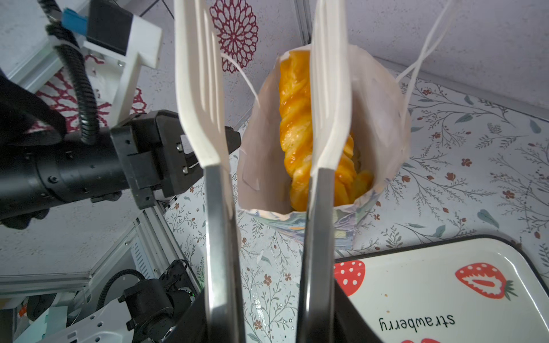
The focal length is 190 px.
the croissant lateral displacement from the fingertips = Right by 1.3 in
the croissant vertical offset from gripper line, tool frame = Up by 2.5 in
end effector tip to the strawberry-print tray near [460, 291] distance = 15.3 in
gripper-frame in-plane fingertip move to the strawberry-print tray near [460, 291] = Right by 11.8 in, down by 8.4 in
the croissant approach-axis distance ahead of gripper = 8.2 in
